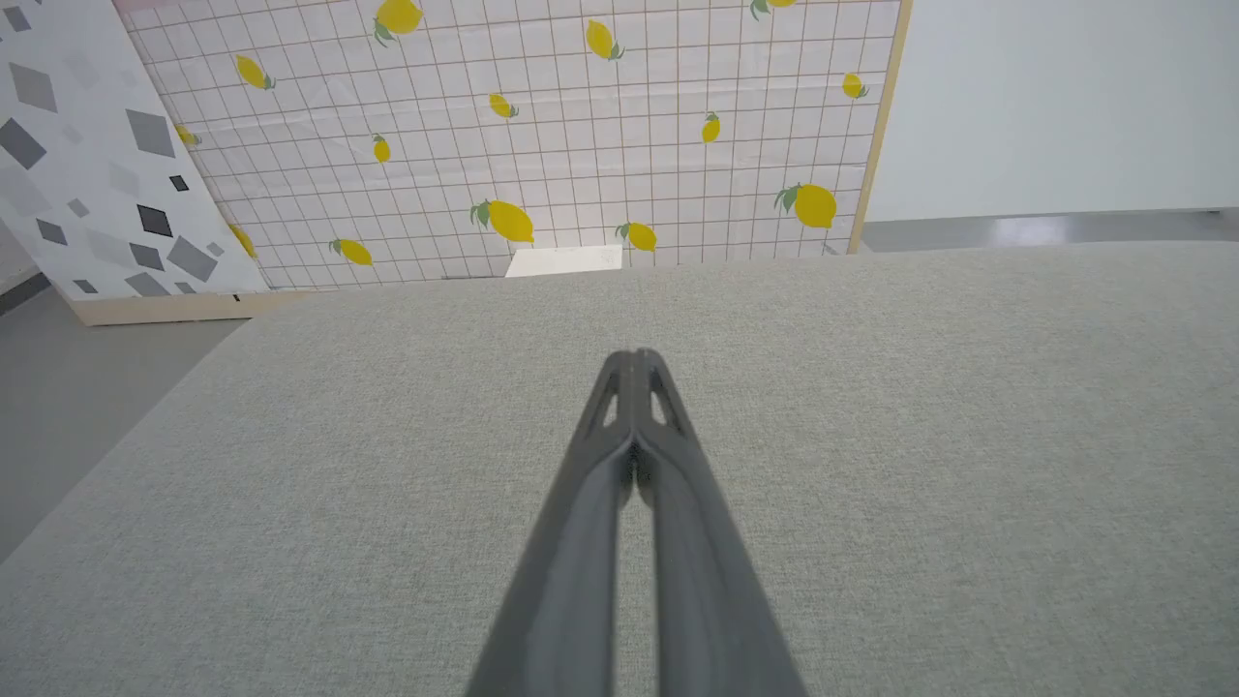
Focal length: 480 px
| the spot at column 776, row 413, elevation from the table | 0 mm. |
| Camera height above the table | 220 mm. |
